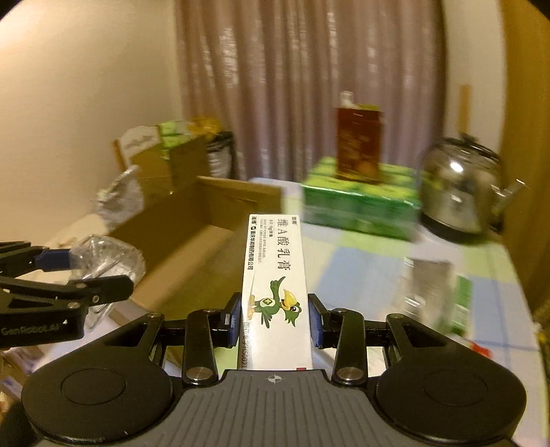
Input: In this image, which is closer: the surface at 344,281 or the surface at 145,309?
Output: the surface at 145,309
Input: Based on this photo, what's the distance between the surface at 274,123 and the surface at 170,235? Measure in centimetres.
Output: 127.8 cm
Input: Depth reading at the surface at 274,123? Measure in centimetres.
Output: 154.3 cm
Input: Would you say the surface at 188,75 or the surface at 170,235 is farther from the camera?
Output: the surface at 188,75
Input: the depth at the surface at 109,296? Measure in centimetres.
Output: 13.2 cm
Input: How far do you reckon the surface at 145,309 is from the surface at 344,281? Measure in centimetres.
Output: 33.4 cm
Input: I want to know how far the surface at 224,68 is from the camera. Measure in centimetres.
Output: 149.7 cm
